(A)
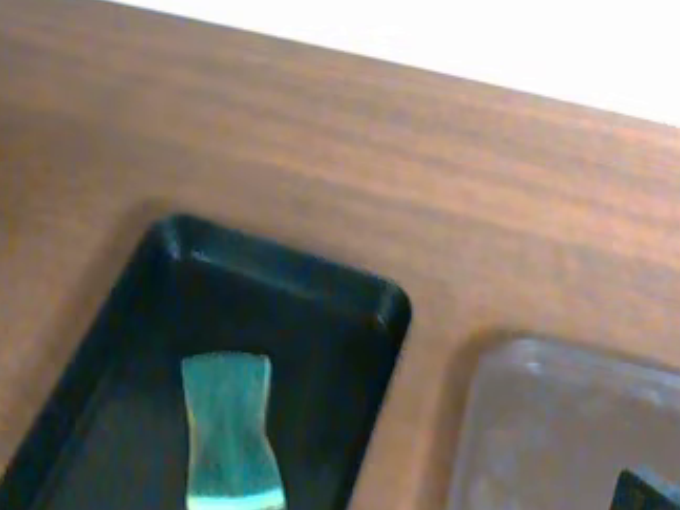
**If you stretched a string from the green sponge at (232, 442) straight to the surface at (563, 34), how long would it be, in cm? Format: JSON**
{"value_cm": 40.7}

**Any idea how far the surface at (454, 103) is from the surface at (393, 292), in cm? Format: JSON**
{"value_cm": 22.3}

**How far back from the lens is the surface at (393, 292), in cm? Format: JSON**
{"value_cm": 45.5}

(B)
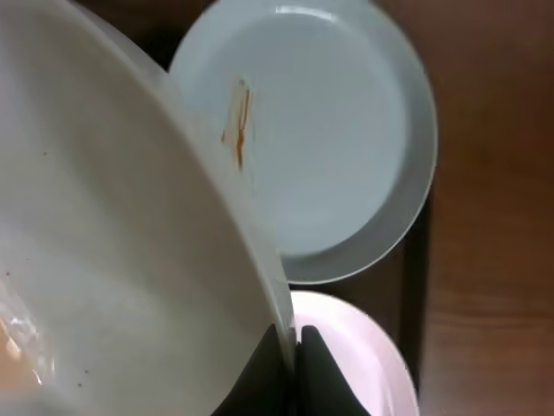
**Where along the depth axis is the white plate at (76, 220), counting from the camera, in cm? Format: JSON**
{"value_cm": 10.7}

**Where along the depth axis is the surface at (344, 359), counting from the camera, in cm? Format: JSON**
{"value_cm": 25.2}

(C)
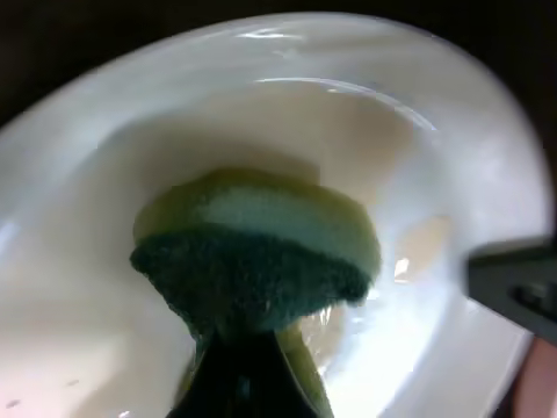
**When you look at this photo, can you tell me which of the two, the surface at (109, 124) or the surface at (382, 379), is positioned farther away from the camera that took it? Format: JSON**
{"value": "surface at (382, 379)"}

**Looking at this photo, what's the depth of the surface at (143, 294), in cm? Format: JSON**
{"value_cm": 9.7}

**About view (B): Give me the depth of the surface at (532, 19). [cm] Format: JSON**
{"value_cm": 35.2}

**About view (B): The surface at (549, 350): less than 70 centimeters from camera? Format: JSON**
{"value": true}

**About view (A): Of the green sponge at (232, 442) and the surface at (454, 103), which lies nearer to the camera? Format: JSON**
{"value": "green sponge at (232, 442)"}

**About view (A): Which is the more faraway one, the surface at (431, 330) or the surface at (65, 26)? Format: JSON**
{"value": "surface at (65, 26)"}

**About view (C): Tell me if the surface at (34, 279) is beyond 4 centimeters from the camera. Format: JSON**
{"value": true}

